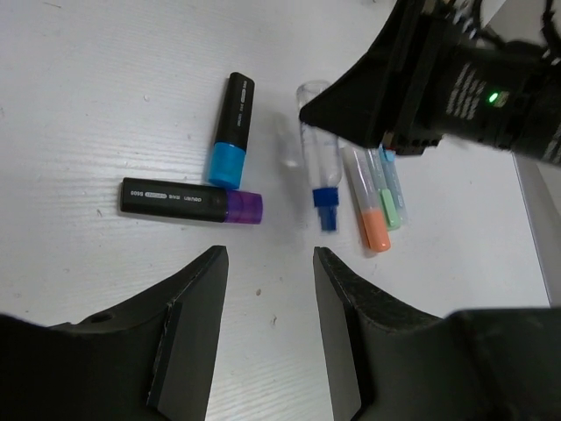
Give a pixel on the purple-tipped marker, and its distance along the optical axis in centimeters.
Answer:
[188, 200], 24.7 centimeters

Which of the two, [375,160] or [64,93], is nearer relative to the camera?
[64,93]

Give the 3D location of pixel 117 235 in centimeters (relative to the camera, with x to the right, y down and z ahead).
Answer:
(-11.1, 1.3, 22.8)

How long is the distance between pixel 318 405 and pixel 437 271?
0.23m

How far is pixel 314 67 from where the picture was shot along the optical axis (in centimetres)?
36.9

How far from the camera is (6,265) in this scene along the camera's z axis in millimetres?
193

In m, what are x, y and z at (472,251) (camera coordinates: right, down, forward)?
(0.266, 0.050, 0.477)

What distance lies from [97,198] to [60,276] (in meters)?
0.05

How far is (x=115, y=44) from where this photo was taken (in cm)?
25.3

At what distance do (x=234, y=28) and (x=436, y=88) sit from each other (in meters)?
0.20

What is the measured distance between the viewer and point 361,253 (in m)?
0.35

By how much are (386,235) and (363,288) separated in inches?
10.73

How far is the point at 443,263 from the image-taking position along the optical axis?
430 mm

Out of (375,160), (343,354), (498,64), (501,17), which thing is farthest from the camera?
(501,17)

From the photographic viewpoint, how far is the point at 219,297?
0.13 metres

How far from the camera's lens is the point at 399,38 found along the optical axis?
206 millimetres

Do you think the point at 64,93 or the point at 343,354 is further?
the point at 64,93

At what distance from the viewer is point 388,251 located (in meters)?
0.38
